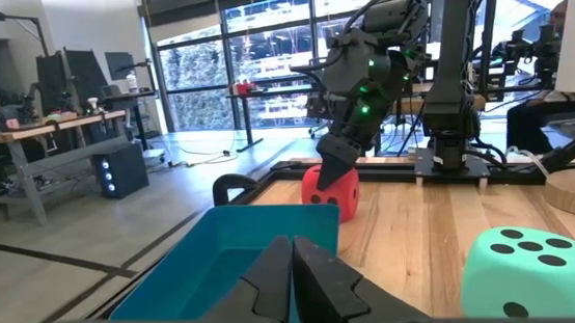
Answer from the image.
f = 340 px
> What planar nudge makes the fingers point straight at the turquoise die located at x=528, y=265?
198 mm right, 89 mm down.
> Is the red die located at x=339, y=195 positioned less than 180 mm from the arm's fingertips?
Nope.
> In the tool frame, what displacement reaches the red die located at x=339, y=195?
110 mm right, 134 mm down, 398 mm forward.
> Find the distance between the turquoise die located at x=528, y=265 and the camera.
Approximately 261 mm.
